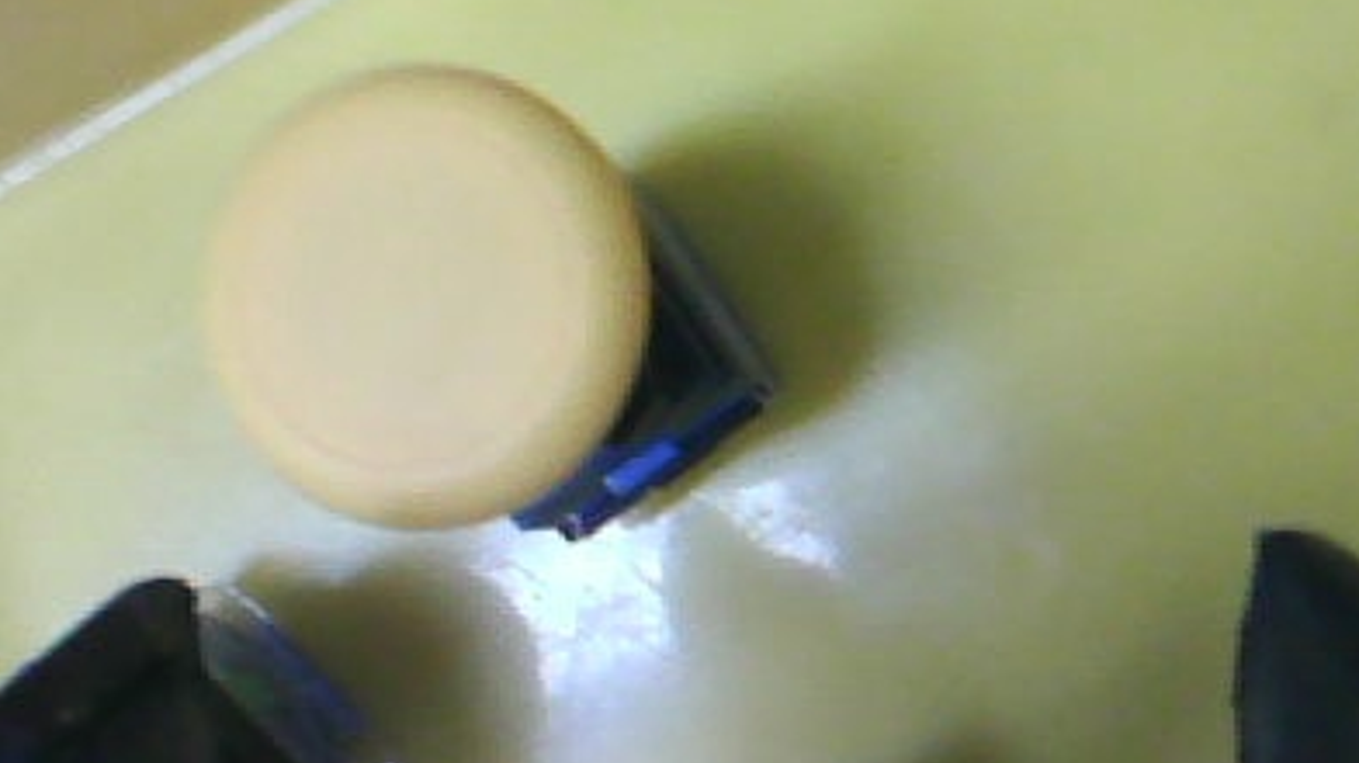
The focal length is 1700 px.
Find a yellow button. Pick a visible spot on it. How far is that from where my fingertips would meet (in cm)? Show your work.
Where the fingertips would meet: at (750, 692), depth ≈ 11.7 cm
Yellow button: at (428, 265), depth ≈ 14.3 cm
Forward = object depth - fingertip depth = 14.3 - 11.7 = 2.6 cm
Right of the fingertips ≈ -2.6 cm
Down from the fingertips ≈ -2.8 cm
Straight-line distance = sqrt(forward^2 + right^2 + down^2) = sqrt(2.6^2 + (-2.6)^2 + (-2.8)^2) = 4.6 cm
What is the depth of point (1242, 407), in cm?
20.3
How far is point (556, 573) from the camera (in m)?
0.214
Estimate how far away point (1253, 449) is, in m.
0.202
